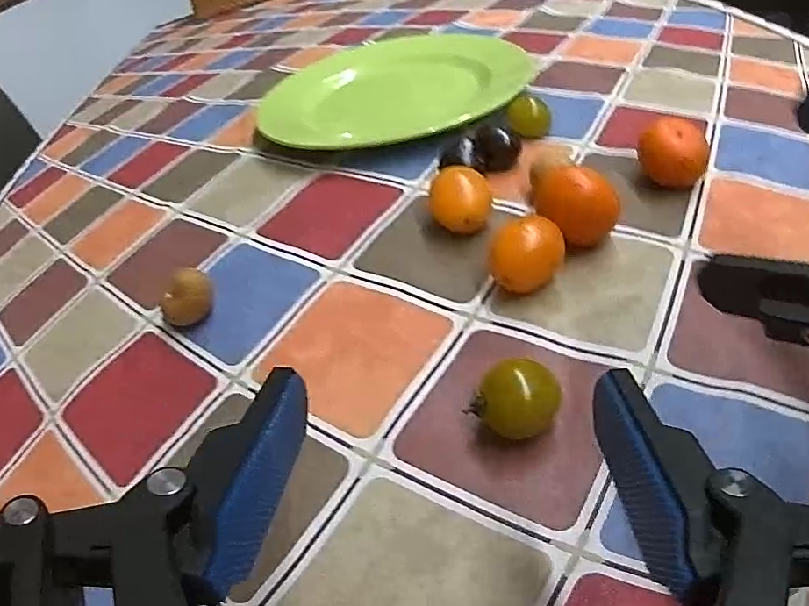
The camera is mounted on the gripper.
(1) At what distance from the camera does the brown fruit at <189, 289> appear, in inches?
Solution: I'd estimate 9.2 inches.
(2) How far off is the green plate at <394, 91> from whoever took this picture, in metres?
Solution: That's 0.427 metres.
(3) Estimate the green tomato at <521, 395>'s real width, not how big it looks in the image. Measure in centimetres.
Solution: Best guess: 2.7 centimetres.
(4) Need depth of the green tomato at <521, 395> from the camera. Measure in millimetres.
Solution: 167 millimetres.
